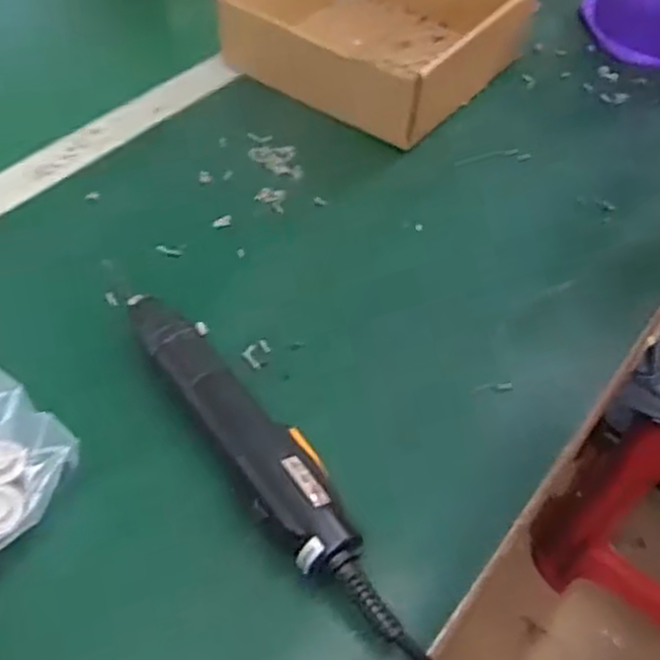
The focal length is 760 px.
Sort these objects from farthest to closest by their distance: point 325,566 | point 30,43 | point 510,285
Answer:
point 30,43 > point 510,285 > point 325,566

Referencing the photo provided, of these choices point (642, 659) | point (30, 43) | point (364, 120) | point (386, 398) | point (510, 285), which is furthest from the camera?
point (642, 659)

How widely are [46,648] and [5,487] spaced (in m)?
0.077

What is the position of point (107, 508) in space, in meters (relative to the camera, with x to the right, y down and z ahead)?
(-0.109, 0.087, 0.382)

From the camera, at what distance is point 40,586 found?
1.199 ft

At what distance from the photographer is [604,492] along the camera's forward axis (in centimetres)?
107.0

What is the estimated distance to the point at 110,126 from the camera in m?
0.598

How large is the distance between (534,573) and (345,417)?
31.59 inches

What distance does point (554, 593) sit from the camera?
1.114 metres

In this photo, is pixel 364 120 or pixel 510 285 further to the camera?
pixel 364 120

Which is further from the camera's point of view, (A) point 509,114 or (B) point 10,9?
(B) point 10,9

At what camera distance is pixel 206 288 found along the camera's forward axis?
0.496 meters

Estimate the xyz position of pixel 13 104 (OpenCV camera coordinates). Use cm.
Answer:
(-31.8, -22.7, 75.4)

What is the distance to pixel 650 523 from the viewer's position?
47.23 inches

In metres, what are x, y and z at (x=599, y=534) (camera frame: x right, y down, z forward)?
(0.370, 0.279, 1.069)

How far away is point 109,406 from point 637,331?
0.318m

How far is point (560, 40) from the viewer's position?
71.1 cm

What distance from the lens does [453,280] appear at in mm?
514

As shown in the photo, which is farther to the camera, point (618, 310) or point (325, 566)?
point (618, 310)

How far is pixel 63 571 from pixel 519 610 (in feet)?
2.934

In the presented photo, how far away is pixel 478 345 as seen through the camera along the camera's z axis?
48.4 centimetres

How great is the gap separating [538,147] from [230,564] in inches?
15.95

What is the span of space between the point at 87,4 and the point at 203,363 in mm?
545
